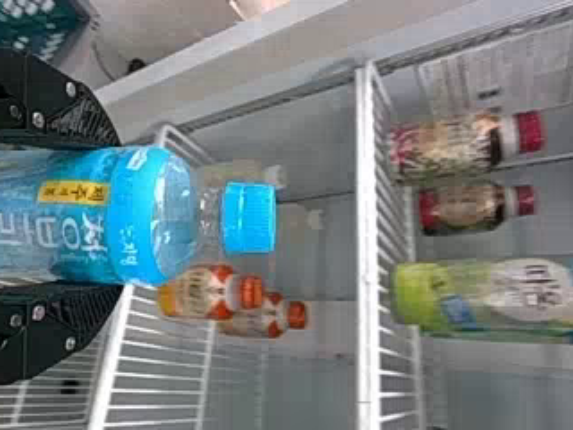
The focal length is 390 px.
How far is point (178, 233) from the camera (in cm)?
16.6
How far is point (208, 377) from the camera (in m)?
0.553
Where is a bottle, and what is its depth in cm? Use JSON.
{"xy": [104, 215], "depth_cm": 15.2}
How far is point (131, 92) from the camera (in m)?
0.498
